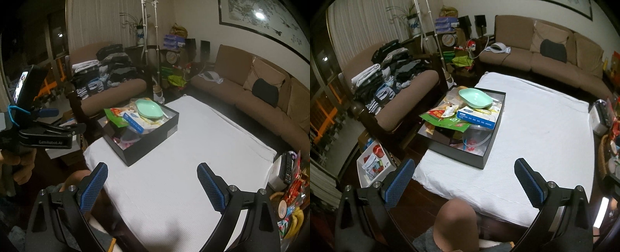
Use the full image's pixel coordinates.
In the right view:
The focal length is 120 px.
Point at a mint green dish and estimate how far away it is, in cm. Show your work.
Pixel: (475, 97)
Edge pixels: (458, 93), (491, 104)
Size in pixels = √((491 - 458)² + (104 - 93)²) = 35 px
Physical size ≈ 13.9 cm
Depth = focal length · physical size / size in pixels = 120 · 13.9 / 35 = 47.7 cm
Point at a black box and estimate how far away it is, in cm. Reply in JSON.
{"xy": [480, 163], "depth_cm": 38.4}
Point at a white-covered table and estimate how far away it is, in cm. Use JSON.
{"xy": [542, 123], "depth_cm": 51.2}
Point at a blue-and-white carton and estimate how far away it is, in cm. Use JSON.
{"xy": [476, 117], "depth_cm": 37.3}
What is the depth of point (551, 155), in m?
0.407
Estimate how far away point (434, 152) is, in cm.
50.3
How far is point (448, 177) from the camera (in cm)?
42.6
